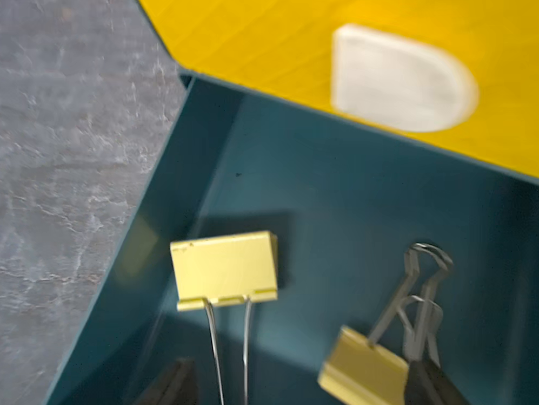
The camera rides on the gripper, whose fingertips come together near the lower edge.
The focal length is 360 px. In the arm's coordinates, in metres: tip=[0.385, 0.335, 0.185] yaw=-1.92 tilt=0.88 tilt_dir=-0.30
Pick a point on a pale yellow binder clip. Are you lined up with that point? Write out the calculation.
Pale yellow binder clip: pixel (225, 270)
Spot straight below the gripper: (313, 368)
Offset right in the image ≈ -0.043 m
Offset up in the image ≈ 0.042 m
Image right, in the arm's axes = (cos(yaw), sin(yaw)) = (cos(-1.92), sin(-1.92)) = (-0.342, -0.940)
Image up, in the arm's axes = (-sin(yaw), cos(yaw)) = (0.940, -0.342)
Move = offset right * image right + offset up * image up = -0.043 * (-0.342, -0.940) + 0.042 * (0.940, -0.342) = (0.054, 0.026) m
Target = tip + move = (0.385, 0.335) + (0.054, 0.026) = (0.439, 0.361) m
Length of the move = sqrt(0.054^2 + 0.026^2) = 0.060 m
Lined up (within 0.02 m)? 0.060 >= 0.02, so no
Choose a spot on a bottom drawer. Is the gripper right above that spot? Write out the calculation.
Bottom drawer: pixel (261, 164)
Spot straight below the gripper: (313, 368)
Offset right in the image ≈ -0.028 m
Offset up in the image ≈ 0.101 m
Image right, in the arm's axes = (cos(yaw), sin(yaw)) = (cos(-1.92), sin(-1.92)) = (-0.342, -0.940)
Image up, in the arm's axes = (-sin(yaw), cos(yaw)) = (0.940, -0.342)
Move = offset right * image right + offset up * image up = -0.028 * (-0.342, -0.940) + 0.101 * (0.940, -0.342) = (0.105, -0.008) m
Target = tip + move = (0.385, 0.335) + (0.105, -0.008) = (0.490, 0.327) m
Length of the move = sqrt(0.105^2 + (-0.008)^2) = 0.105 m
Lined up (within 0.02 m)? 0.105 >= 0.02, so no
